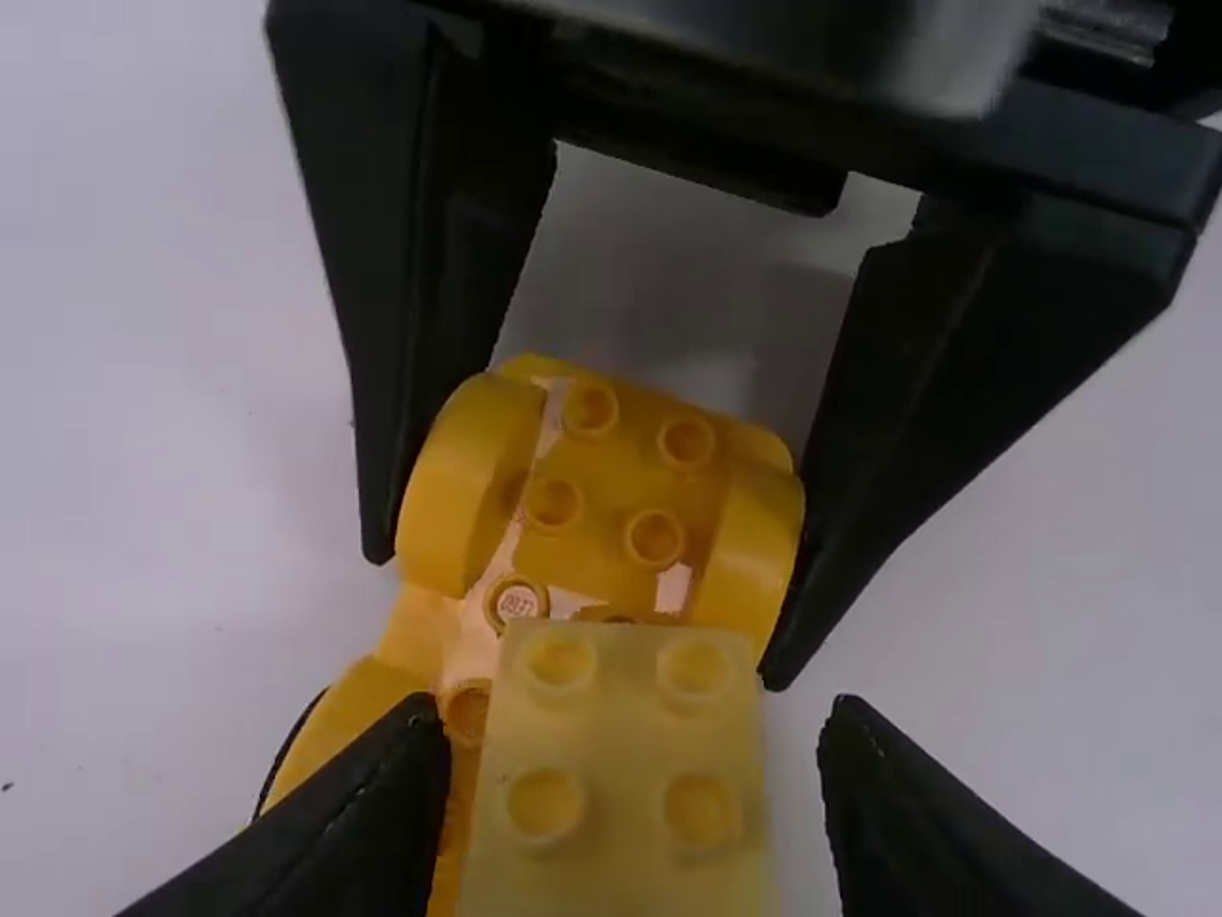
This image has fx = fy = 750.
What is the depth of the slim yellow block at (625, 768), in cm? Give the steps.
Real size ≈ 3.3 cm
Edge pixels: (480, 768), (762, 768)
Size in pixels = 762 - 480 = 282 px
Depth = focal length · real size / size in pixels = 750 · 3.3 / 282 = 8.8 cm
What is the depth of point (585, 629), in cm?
9.6
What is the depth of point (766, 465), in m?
0.111
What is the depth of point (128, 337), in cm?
14.9
